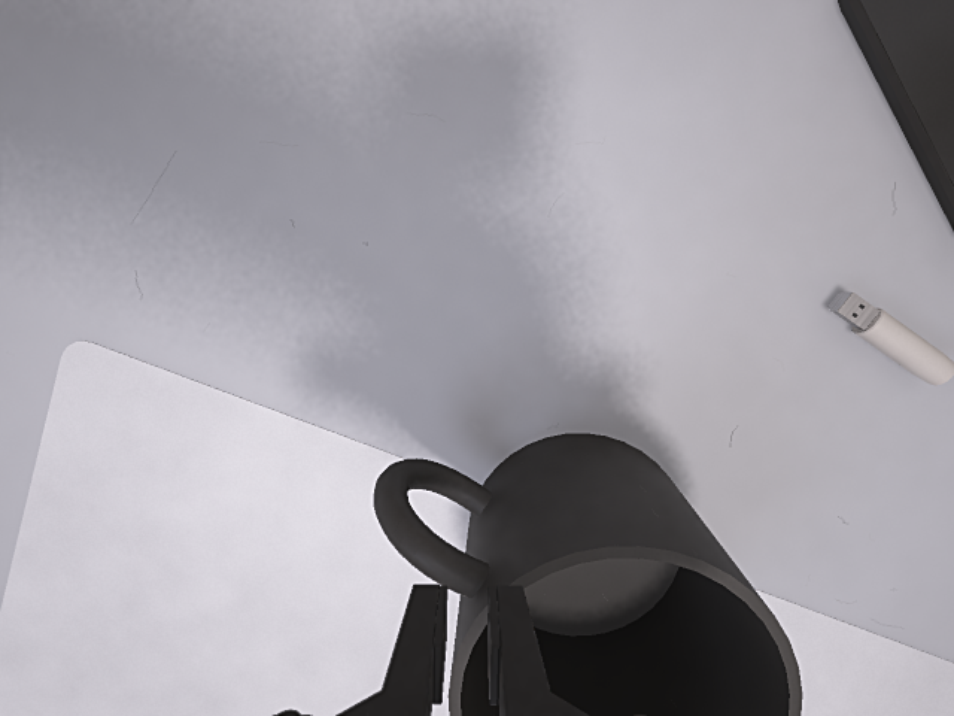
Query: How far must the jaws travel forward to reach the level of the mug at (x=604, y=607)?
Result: 8.7 cm
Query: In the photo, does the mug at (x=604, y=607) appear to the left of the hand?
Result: Nope
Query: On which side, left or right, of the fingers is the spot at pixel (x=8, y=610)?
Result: Left
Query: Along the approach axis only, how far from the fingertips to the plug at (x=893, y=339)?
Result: 7.4 cm
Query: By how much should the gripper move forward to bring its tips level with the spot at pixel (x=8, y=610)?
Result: 10.3 cm
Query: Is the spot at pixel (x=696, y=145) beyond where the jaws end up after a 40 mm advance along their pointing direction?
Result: Yep
